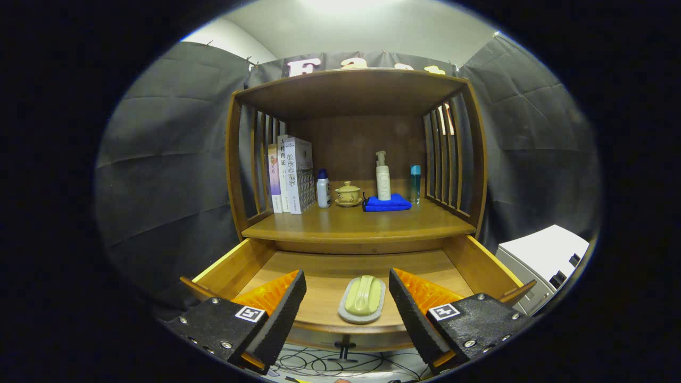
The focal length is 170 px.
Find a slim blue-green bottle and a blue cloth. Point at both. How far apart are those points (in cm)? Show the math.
Slim blue-green bottle: pixel (415, 180), depth ~ 53.2 cm
Blue cloth: pixel (398, 204), depth ~ 48.6 cm
Offset across the image ~ 11.5 cm
Depth offset = 53.2 - 48.6 = 4.6 cm
Distance = sqrt(offset across the image**2 + depth offset**2) = sqrt(11.5**2 + 4.6**2) = 12.4 cm
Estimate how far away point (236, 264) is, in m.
0.282
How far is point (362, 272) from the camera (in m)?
0.364
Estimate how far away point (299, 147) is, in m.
0.489
